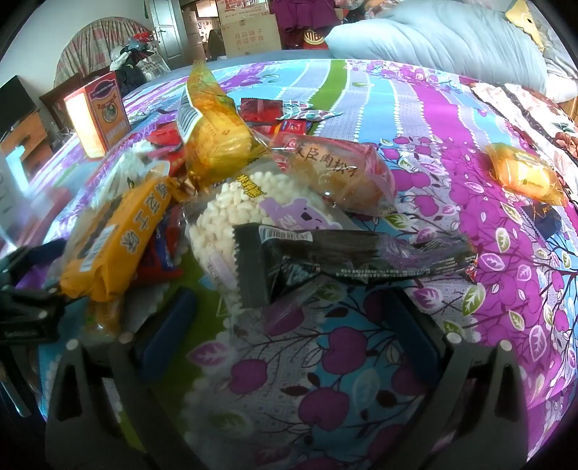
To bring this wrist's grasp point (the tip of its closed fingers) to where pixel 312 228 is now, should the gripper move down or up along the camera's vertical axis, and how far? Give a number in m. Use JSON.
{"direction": "up", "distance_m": 0.037}

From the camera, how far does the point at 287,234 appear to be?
9.1 centimetres

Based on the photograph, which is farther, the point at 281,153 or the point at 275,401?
the point at 281,153

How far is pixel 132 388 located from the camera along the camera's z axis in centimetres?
3.9

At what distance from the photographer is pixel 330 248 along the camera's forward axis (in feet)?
0.283

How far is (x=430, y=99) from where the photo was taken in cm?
28.6

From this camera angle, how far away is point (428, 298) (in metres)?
0.094

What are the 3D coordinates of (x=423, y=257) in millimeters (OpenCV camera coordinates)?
(70, 14, 95)

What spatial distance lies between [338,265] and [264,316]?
0.043m

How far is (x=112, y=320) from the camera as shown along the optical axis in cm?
8.6

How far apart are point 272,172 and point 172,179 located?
0.071 meters

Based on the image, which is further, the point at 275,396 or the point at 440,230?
the point at 440,230

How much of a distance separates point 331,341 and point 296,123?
19.6 centimetres

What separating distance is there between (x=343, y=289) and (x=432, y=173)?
0.453ft

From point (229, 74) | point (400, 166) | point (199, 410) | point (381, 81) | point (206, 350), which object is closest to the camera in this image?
point (199, 410)

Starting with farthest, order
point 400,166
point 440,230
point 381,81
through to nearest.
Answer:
point 381,81
point 400,166
point 440,230

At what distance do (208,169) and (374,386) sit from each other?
0.517 feet

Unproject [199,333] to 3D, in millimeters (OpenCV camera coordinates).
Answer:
(-41, 51, 94)

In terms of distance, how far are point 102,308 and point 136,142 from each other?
25.9 centimetres

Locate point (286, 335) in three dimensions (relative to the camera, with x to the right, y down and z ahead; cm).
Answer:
(0.1, 4.7, 9.1)

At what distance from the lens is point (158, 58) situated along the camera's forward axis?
4.612ft

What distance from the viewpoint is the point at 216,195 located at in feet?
0.434

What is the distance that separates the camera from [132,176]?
161 mm

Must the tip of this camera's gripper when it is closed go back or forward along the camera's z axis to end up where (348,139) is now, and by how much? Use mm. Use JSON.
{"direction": "forward", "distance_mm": 74}

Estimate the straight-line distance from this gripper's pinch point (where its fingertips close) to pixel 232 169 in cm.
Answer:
8.7

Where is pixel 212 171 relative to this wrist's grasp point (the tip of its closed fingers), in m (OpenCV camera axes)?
(-0.050, -0.076, 0.014)
